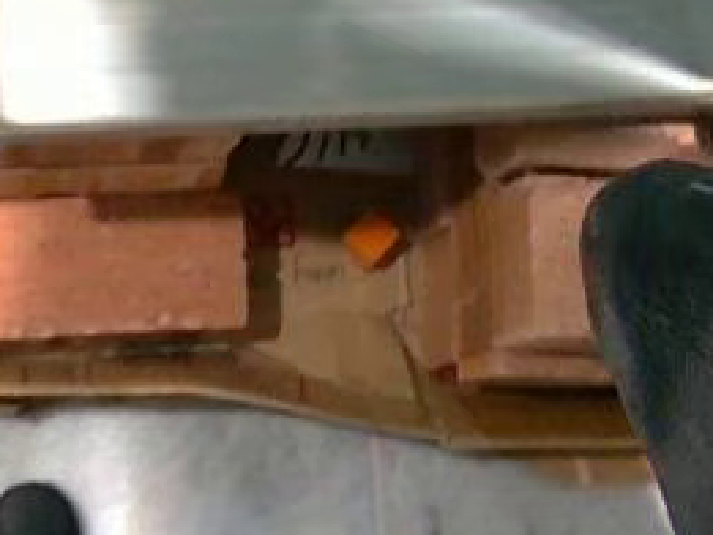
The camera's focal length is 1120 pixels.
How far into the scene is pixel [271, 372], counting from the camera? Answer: 72.3cm
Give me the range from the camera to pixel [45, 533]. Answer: 67.0cm
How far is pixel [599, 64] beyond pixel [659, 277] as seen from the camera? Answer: 49.4cm
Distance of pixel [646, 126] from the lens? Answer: 63.5cm
